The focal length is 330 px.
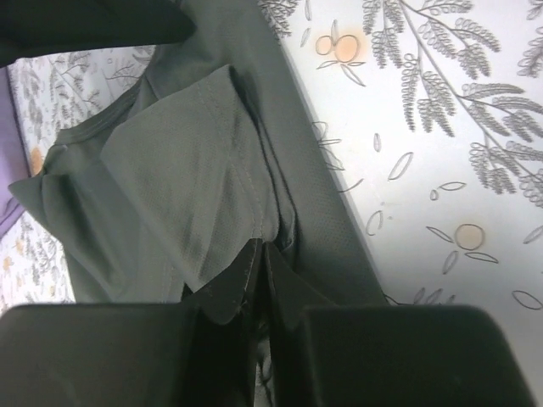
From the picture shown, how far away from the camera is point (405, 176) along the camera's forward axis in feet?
0.419

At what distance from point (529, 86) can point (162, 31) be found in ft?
0.521

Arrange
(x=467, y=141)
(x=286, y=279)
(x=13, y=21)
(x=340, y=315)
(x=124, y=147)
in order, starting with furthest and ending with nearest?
(x=124, y=147), (x=13, y=21), (x=467, y=141), (x=286, y=279), (x=340, y=315)

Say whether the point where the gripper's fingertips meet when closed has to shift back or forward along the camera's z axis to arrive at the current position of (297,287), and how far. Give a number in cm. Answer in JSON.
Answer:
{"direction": "back", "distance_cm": 6.0}

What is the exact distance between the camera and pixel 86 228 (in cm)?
25.3

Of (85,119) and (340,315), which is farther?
(85,119)

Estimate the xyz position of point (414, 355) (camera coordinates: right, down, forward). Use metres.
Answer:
(0.014, 0.014, 0.030)

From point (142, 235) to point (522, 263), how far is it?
20.0cm

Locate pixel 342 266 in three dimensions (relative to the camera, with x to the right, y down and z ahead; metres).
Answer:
(0.032, 0.025, 0.139)

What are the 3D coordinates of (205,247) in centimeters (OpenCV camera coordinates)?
(-3.0, 2.1, 16.9)

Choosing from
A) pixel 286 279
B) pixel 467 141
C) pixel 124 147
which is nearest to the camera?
pixel 286 279

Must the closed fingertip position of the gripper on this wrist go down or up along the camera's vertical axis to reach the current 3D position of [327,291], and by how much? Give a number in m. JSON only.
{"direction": "down", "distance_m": 0.018}

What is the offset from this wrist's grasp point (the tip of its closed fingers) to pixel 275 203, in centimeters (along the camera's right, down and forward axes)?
(0.6, -1.9, 0.3)

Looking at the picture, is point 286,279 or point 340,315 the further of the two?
point 286,279

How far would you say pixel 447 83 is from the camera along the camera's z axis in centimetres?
11.9

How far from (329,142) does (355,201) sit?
2.8 cm

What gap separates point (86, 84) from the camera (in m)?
0.265

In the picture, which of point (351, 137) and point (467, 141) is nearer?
point (467, 141)

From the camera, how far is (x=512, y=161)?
0.108m

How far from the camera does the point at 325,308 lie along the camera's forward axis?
0.033m

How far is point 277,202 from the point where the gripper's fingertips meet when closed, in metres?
0.022

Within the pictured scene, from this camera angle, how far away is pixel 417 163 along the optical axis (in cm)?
12.5

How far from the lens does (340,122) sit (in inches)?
5.61

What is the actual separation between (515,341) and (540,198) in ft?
0.156

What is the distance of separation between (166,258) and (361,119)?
0.447 ft

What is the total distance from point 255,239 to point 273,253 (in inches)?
0.86

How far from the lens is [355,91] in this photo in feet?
0.453
